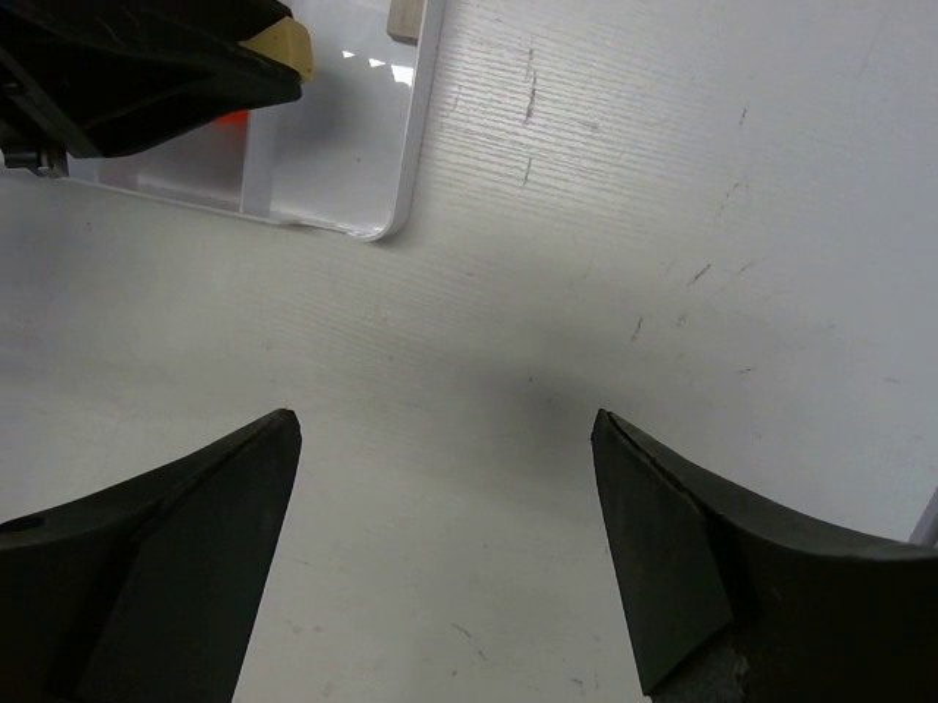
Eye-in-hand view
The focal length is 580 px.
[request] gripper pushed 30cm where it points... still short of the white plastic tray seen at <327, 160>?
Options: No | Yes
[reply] No
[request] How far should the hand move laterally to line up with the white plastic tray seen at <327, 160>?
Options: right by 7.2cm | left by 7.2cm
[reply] left by 7.2cm
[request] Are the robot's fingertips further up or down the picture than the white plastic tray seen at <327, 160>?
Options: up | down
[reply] down
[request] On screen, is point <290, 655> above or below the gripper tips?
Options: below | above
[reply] below
